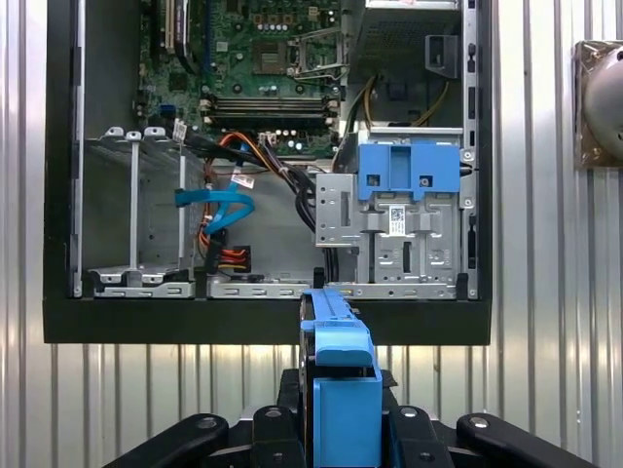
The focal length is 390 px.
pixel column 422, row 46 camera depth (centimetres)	39
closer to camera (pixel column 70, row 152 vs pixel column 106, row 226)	pixel column 70, row 152
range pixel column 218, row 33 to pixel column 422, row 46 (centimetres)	24
